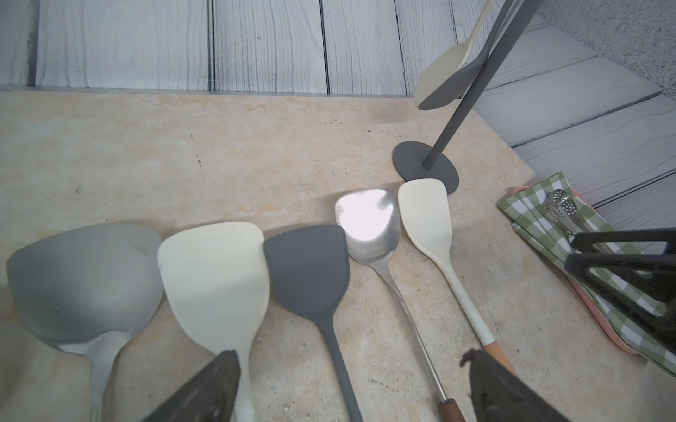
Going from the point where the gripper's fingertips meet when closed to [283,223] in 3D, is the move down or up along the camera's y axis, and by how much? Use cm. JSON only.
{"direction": "up", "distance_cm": 5.0}

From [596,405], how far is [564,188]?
38.9 cm

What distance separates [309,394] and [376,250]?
164 mm

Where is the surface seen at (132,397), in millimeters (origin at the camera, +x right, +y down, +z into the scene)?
(-169, 129, 186)

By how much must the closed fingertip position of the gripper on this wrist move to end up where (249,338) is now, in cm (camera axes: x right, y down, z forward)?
(-9.0, 5.0, 12.4)

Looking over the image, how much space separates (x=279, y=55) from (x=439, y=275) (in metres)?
0.452

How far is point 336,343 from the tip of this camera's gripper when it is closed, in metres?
0.163

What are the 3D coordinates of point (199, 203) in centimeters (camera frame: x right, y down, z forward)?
(-18.2, -2.4, 29.1)

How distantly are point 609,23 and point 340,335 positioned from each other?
73.5 centimetres

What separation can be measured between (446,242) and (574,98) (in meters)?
0.483

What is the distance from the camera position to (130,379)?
19.1 centimetres

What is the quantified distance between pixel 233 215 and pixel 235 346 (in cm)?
14.6

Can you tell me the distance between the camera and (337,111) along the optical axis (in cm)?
48.2

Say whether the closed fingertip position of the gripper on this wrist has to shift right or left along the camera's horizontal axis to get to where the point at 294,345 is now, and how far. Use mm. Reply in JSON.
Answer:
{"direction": "left", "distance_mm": 52}

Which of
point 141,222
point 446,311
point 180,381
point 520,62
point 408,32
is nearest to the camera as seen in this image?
point 180,381

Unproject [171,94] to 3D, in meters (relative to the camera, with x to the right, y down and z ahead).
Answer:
(-0.281, -0.194, 0.378)

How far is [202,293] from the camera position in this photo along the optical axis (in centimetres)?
21.2

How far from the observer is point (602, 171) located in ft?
1.644

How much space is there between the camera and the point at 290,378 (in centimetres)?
22.2

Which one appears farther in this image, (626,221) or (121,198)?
(626,221)

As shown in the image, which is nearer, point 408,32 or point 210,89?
point 210,89

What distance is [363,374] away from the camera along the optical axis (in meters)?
0.241

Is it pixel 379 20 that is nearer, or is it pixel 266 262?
pixel 266 262

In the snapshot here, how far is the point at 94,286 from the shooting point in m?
0.195

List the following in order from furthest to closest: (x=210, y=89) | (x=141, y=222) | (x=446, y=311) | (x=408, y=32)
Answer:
(x=408, y=32) → (x=210, y=89) → (x=446, y=311) → (x=141, y=222)

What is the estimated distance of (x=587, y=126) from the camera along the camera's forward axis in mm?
508

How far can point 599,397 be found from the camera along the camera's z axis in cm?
30.2
